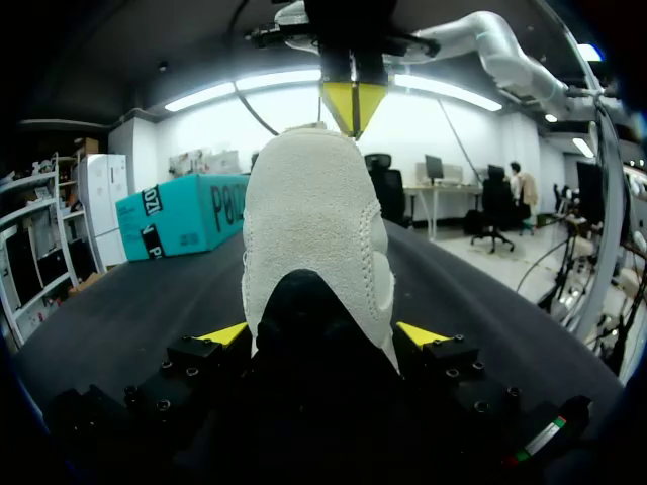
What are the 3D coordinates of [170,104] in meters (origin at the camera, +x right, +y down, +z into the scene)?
(-2.318, -2.159, 1.992)

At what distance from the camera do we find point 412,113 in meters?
2.79

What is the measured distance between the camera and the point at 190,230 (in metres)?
0.36

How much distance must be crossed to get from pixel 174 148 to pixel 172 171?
409mm

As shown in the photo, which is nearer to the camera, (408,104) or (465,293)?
(465,293)

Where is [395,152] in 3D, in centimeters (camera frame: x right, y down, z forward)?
(110.0, -151.4, 297.2)

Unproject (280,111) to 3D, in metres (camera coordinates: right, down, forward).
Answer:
(-0.666, -2.039, 2.654)

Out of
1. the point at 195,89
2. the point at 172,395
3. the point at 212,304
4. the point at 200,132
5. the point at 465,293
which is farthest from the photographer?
the point at 200,132

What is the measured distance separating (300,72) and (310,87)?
0.50m

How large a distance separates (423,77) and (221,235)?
348.5 centimetres

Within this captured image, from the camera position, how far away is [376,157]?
1834 millimetres

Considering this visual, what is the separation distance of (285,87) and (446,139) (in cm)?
281.7

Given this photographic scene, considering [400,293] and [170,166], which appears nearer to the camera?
[400,293]

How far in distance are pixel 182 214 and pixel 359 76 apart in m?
0.39

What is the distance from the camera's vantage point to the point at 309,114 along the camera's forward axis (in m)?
2.71

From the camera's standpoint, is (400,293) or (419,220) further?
(419,220)

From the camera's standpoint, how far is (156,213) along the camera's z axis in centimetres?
34.4

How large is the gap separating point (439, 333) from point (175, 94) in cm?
379.9

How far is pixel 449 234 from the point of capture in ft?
9.50

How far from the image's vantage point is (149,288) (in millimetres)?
229

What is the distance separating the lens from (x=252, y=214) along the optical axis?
3.25 inches

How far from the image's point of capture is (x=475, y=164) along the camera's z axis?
311.7cm

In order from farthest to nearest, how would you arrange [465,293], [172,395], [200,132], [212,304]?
1. [200,132]
2. [212,304]
3. [465,293]
4. [172,395]
